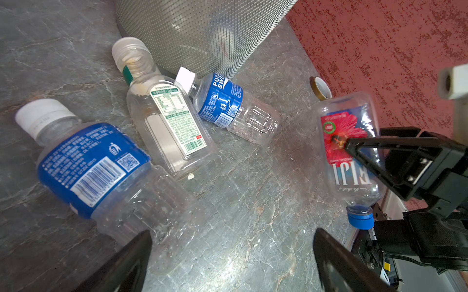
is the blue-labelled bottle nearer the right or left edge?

left

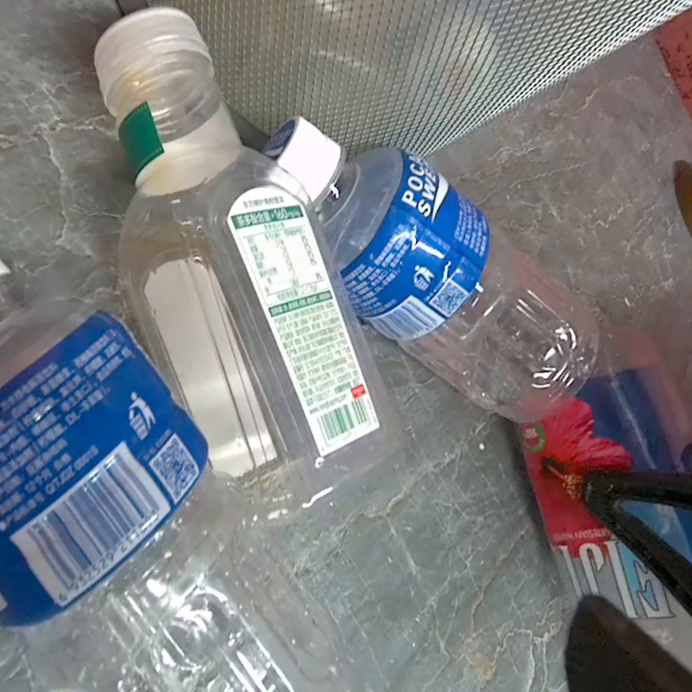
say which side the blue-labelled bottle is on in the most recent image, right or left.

left

